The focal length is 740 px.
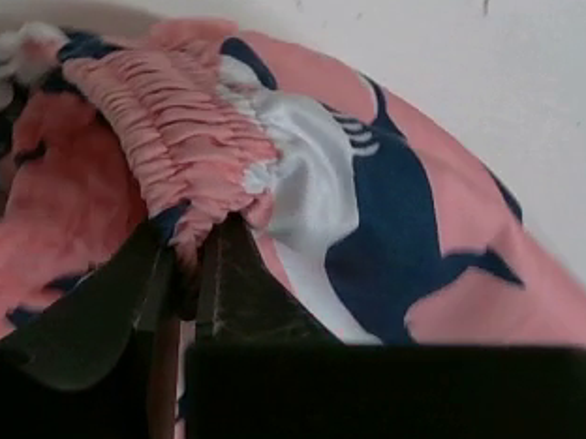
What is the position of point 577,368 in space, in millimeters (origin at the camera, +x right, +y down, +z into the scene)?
(13, 7, 37)

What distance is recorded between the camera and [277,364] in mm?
35

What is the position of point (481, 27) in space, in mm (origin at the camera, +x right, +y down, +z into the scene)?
(98, -101, 388)

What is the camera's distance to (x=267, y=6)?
0.295 meters

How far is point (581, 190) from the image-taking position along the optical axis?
1.766 feet

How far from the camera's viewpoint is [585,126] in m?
0.502

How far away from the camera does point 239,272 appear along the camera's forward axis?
0.345 ft

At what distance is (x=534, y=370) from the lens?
3.6 centimetres

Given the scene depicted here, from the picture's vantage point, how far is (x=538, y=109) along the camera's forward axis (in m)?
0.457

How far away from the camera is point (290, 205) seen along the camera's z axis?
0.467 ft

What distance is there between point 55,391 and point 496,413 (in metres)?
0.024

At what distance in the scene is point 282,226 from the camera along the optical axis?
0.473 ft

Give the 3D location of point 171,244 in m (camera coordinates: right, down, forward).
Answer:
(-0.019, 0.004, 0.118)
